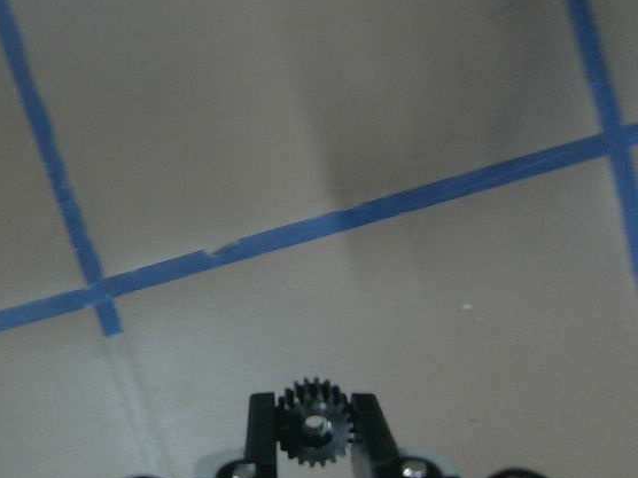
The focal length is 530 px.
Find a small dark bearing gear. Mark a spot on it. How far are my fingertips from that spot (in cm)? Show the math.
Where the fingertips would meet: at (313, 430), depth ≈ 16.0 cm
Small dark bearing gear: at (314, 424), depth ≈ 15.4 cm
Ahead = object depth - fingertip depth = 15.4 - 16.0 = -0.6 cm
Right of the fingertips ≈ 0.0 cm
Down from the fingertips ≈ -0.4 cm
Total distance = √(ahead² + right² + down²) = √((-0.6)² + 0.0² + (-0.4)²) = 0.7 cm
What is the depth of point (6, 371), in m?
0.259
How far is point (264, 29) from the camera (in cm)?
23.5
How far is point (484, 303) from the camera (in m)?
0.247
